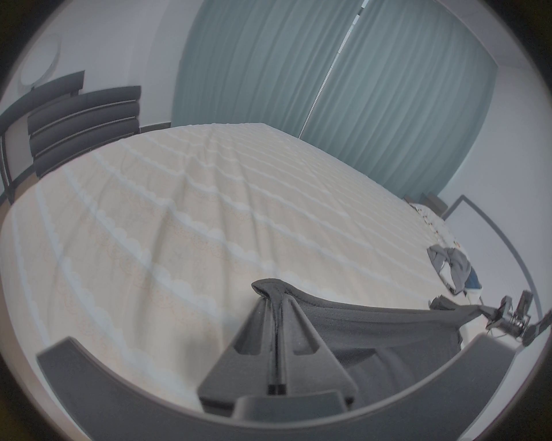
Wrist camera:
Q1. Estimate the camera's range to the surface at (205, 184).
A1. Close to 0.252 m.

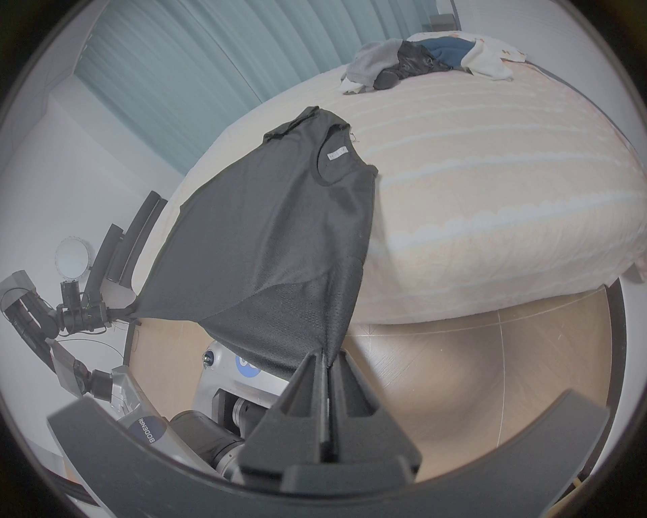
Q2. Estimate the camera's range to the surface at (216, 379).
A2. Close to 0.356 m.

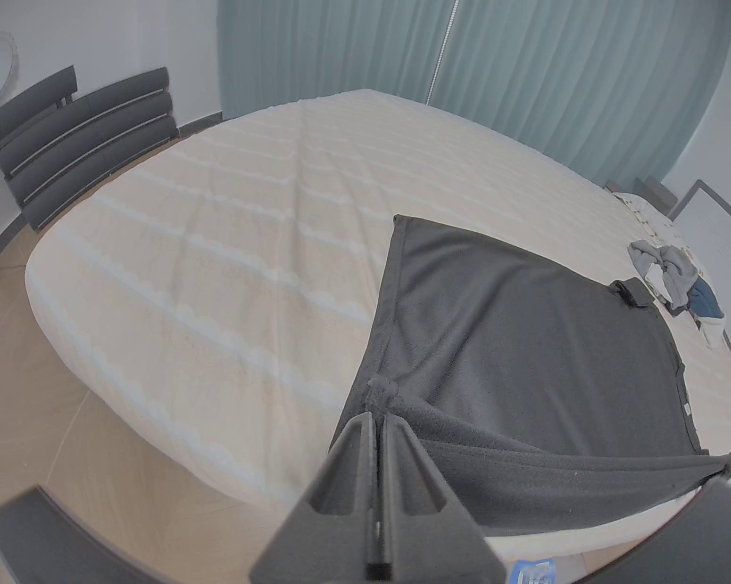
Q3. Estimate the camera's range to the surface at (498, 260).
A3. Close to 0.286 m.

